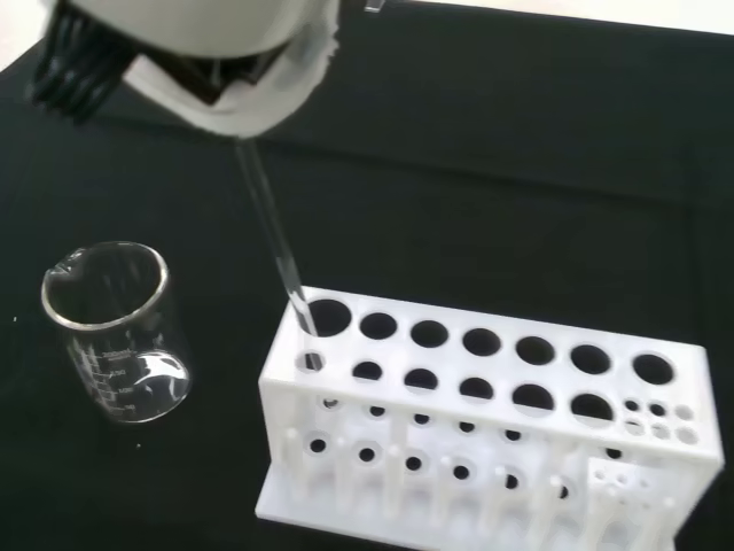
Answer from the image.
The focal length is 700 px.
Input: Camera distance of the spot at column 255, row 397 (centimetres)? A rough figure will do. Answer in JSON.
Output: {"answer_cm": 46}
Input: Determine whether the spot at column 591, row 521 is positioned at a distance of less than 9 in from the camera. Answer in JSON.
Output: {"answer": false}
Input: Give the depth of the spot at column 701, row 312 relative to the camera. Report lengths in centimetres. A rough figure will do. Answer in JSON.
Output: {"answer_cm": 51}
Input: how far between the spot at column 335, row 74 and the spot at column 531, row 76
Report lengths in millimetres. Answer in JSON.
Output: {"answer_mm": 207}
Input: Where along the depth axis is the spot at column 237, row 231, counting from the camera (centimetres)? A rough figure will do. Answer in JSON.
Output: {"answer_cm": 57}
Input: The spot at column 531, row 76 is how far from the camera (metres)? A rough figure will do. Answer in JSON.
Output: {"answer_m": 0.74}
